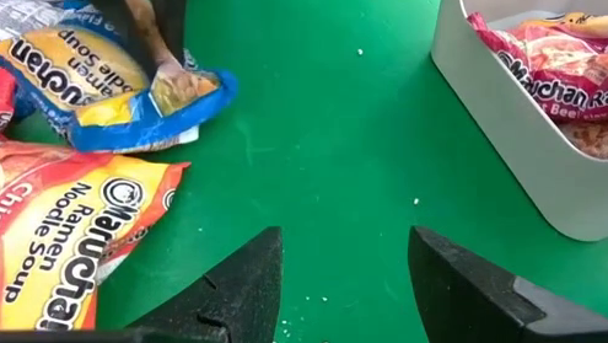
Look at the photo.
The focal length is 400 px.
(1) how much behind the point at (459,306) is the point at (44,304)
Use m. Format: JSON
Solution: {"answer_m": 0.100}
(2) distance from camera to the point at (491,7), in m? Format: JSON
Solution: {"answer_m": 0.296}
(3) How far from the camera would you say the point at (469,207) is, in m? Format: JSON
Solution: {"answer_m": 0.241}
